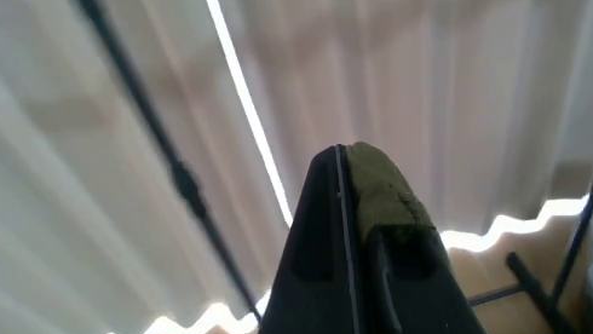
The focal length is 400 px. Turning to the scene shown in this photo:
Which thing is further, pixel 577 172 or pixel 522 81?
pixel 577 172

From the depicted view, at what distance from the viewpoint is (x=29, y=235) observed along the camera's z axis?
854 mm

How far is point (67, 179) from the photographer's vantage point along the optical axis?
782mm

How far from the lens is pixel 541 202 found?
108.4 centimetres

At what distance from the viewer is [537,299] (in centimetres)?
95.9

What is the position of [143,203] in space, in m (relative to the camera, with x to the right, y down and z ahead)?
(-0.325, 0.079, 0.852)

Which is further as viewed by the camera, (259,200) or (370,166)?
(259,200)

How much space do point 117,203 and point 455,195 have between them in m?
0.82

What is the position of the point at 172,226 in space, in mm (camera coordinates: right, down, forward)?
(-278, 135, 895)

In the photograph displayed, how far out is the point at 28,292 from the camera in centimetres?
96.4

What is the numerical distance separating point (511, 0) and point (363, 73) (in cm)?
30.1

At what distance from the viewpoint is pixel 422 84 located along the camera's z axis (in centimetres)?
77.3

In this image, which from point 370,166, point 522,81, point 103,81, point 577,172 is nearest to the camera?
point 370,166

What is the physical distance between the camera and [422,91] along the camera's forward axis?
78.3cm

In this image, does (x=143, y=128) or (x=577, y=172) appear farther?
(x=577, y=172)

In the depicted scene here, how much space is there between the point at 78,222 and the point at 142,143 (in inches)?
10.57

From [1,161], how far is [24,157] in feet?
0.13

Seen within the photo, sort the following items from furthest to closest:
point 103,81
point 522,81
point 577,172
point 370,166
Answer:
point 577,172 → point 522,81 → point 103,81 → point 370,166

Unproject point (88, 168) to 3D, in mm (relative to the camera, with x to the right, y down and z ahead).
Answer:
(-398, 4, 772)

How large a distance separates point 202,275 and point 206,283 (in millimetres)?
38

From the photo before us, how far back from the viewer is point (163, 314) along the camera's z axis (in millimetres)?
1107

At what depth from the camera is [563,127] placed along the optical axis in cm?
92.4

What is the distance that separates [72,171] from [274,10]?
19.04 inches
